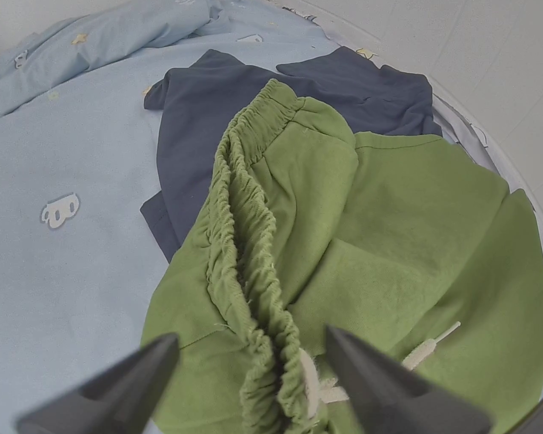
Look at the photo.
[INFO] the spot at pixel (70, 225) camera depth: 152mm.
[INFO] the spot at pixel (188, 25) camera depth: 316mm.
[INFO] the spot at pixel (338, 171) camera depth: 149mm.
[INFO] the spot at pixel (249, 155) camera depth: 138mm.
[INFO] the spot at pixel (187, 200) camera depth: 169mm.
[INFO] the spot at pixel (160, 271) camera depth: 150mm.
[INFO] lens-to-spot at pixel (181, 128) distance: 201mm.
[INFO] Distance (the spot at pixel (70, 225), the spot at pixel (181, 128)): 144mm.
